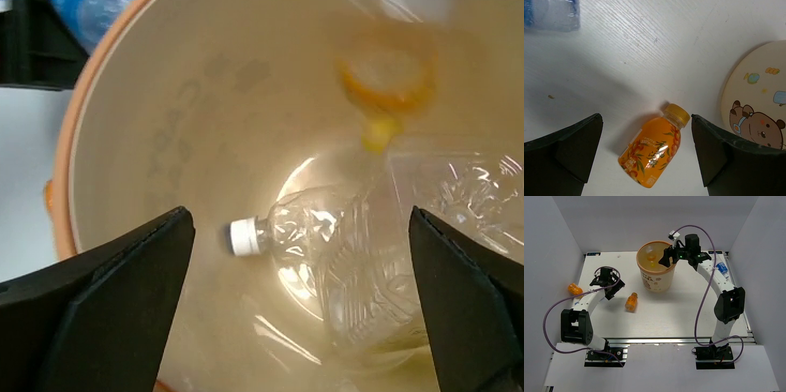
The blurred orange-capped bottle seen at x=388, y=85, left or right of the fingertips, and how much in mm?
=> Right: 56 millimeters
Along the line the hand is pointing, how far ahead of the fingertips does the blurred orange-capped bottle seen at x=388, y=85 lie in mm?
=> Roughly 161 millimeters
